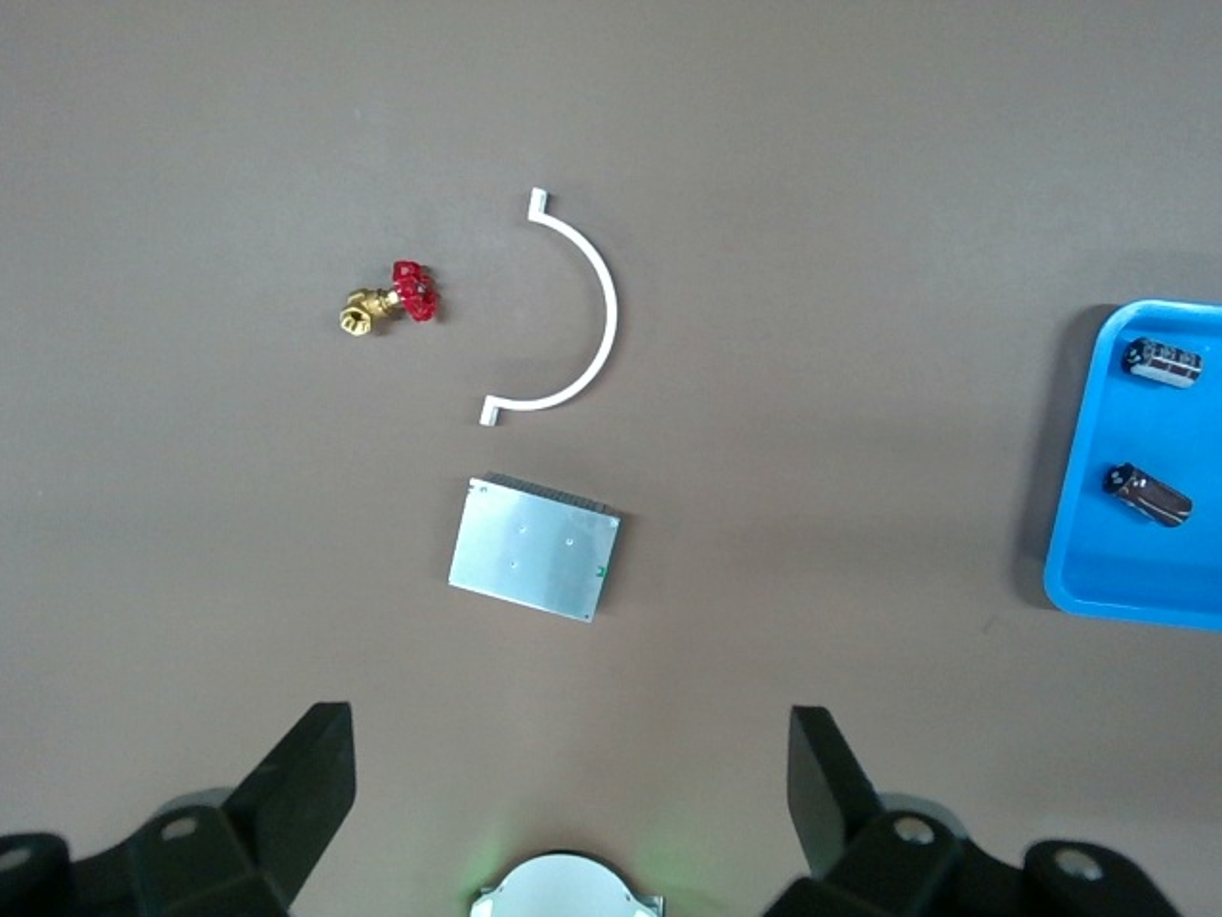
hey, quick one: which side does the electrolytic capacitor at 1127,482 need to scoot toward to be centred horizontally in the picture?
Answer:
left
Is the grey metal box at 537,543 thinner than 0.08 m across?
Answer:
no
Toward which side of the frame must the white curved bracket be moved to get to the electrolytic capacitor? Say left or right.
Answer:
right
Toward which side of the frame must the electrolytic capacitor be moved to get to the grey metal box at 537,543? Say left or right.
Answer:
left
